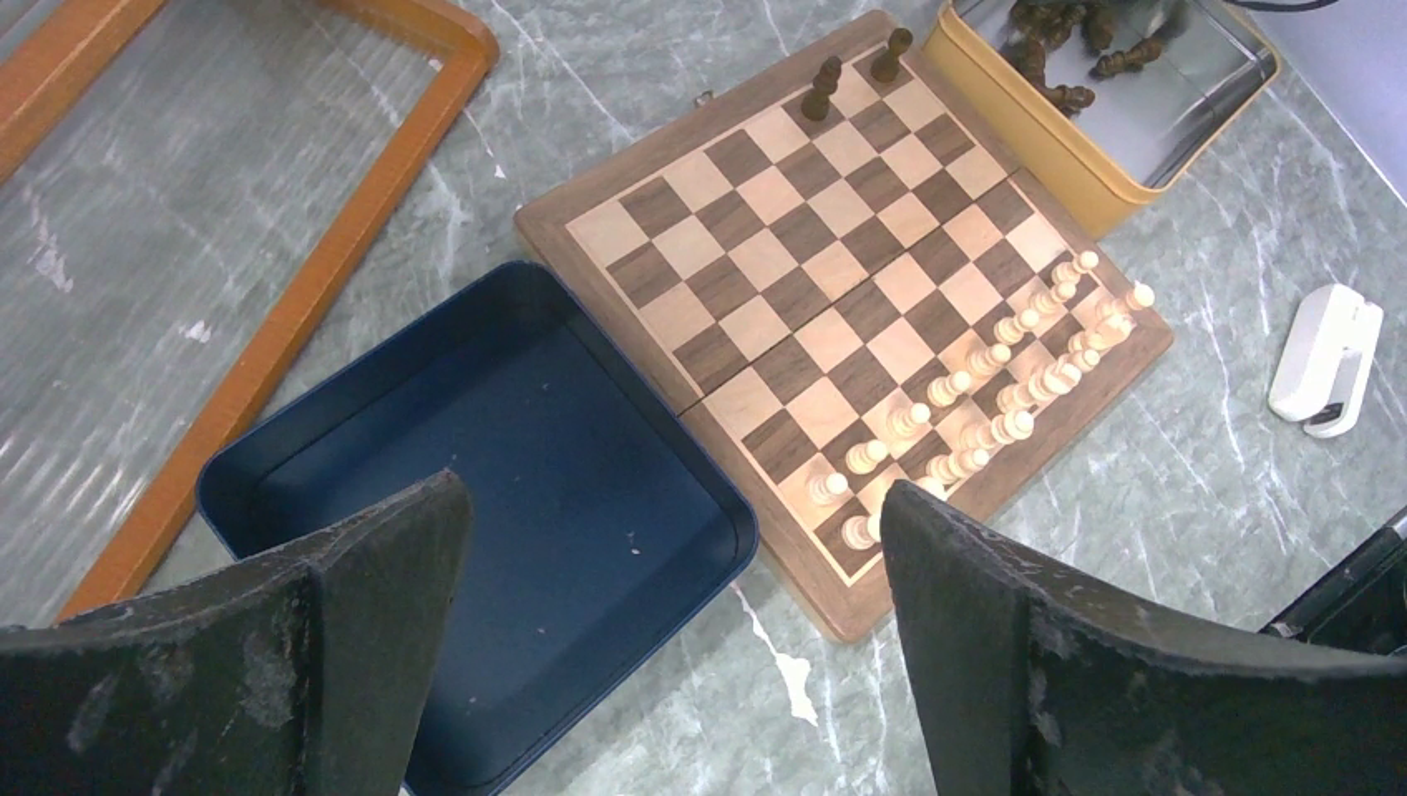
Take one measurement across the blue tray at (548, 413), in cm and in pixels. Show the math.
Physical span: about 20.0 cm
Opposite edges: (359, 358), (611, 691)
Span in pixels = sqrt((611 - 359)^2 + (691 - 358)^2) = 418 px
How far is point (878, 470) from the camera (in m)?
0.382
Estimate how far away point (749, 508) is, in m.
0.348
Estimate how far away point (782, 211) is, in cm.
41.7
